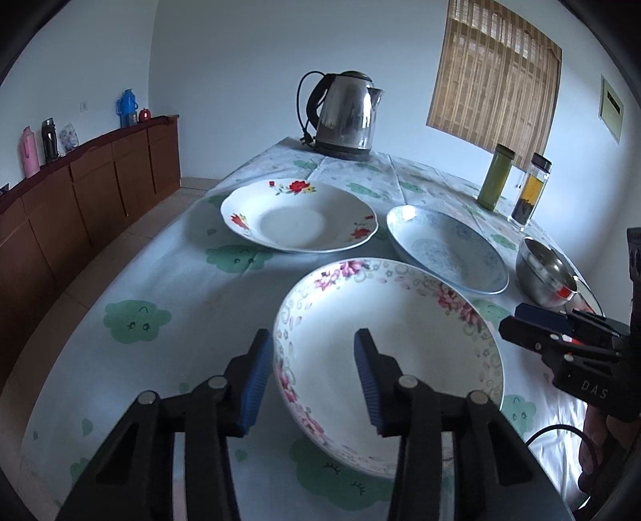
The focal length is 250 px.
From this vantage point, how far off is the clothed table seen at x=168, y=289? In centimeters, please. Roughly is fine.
About 19 centimeters from the camera.
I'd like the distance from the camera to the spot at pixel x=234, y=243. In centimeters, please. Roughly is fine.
I'd estimate 25 centimeters.
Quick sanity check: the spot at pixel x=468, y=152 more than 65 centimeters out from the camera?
yes
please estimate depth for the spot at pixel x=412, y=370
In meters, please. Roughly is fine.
Approximately 0.16 meters.
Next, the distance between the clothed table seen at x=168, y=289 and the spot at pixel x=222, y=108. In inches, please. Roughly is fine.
83 inches
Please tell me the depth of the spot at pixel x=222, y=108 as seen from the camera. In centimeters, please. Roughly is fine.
Depth: 162 centimeters.
